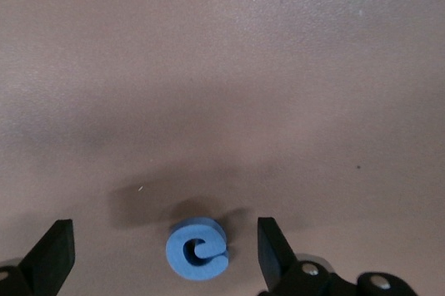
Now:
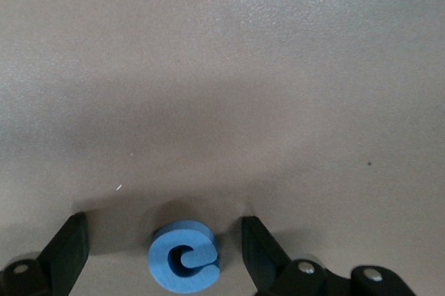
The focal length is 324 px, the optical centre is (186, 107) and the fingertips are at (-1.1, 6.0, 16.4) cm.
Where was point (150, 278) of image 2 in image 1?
[168, 267]
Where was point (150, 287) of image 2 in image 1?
[168, 274]
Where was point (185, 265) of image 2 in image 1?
[198, 256]
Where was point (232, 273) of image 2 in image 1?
[240, 262]
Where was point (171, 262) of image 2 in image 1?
[186, 253]
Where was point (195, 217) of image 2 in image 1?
[206, 213]
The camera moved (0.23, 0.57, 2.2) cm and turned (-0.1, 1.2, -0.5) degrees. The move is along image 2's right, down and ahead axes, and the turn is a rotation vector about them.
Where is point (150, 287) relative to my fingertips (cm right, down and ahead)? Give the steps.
In image 1: (168, 274)
Lens distortion: small, but the shift is too small to rely on once the turn is undone
Depth ≈ 15.3 cm
Right of the camera = (x − centre x) × depth ÷ focal length = (150 − 186) × 15.3 ÷ 324 = -1.7 cm
Down from the camera = (y − centre y) × depth ÷ focal length = (287 − 107) × 15.3 ÷ 324 = 8.5 cm
Offset = (right, down, depth) − fingertips = (-1.7, 8.5, 15.3) − (-1.1, 6.0, 16.4) = (-0.6, 2.5, -1.1) cm
Between the fingers? no
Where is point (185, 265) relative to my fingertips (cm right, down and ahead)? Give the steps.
In image 1: (198, 256)
Lens distortion: small
Corrected for the turn = (198, 256) rotated by (0.1, -1.2, 0.5) degrees = (190, 255)
Parallax in y = 255 − 265 = -10 px
Pixels from centre = 255 − 107 = 148 px
Depth = (focal length × move down − pixels from centre × move ahead) ÷ parallax = (324 × 0.57 − 148 × 2.2) ÷ (-10) = (184.68 − 325.6) ÷ (-10) = -140.92 ÷ (-10) = 14.1 cm
Right of the camera = (x − centre x) × depth ÷ focal length = (185 − 186) × 14.1 ÷ 324 = 0.0 cm
Down from the camera = (y − centre y) × depth ÷ focal length = (265 − 107) × 14.1 ÷ 324 = 6.9 cm
Offset = (right, down, depth) − fingertips = (0.0, 6.9, 14.1) − (-1.1, 6.0, 16.4) = (1.1, 0.9, -2.3) cm
Between the fingers? yes
